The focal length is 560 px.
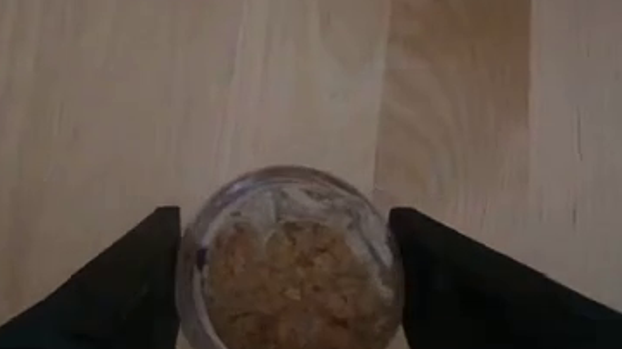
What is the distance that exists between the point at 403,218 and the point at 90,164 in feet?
0.276

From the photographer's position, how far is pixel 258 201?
0.092 metres

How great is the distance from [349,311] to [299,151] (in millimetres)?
70

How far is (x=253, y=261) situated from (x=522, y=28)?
126 mm

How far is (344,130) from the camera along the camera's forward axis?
15.8cm

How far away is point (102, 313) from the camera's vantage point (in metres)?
0.064

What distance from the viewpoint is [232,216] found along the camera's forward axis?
0.091 m

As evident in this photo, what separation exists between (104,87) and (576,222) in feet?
0.448

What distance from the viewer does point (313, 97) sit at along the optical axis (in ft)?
0.519

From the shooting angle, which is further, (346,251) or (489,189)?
(489,189)

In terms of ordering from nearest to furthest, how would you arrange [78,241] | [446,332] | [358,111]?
1. [446,332]
2. [78,241]
3. [358,111]

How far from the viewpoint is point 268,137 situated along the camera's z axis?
154mm

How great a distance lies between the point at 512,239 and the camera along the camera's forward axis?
16.3 cm

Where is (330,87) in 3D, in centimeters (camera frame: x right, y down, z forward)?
(0.5, -2.5, 16.0)

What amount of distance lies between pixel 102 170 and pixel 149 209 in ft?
0.054

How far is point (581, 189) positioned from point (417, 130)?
5.0cm

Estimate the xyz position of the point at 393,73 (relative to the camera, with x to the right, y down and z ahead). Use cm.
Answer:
(2.3, -2.9, 16.4)

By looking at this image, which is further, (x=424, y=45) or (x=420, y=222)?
(x=424, y=45)

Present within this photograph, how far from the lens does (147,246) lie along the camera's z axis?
84mm

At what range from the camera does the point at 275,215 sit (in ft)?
0.301

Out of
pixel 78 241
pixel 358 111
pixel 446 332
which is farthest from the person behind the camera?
pixel 358 111

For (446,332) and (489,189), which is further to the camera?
(489,189)

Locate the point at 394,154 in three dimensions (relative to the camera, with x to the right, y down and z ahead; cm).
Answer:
(2.3, -0.6, 16.0)
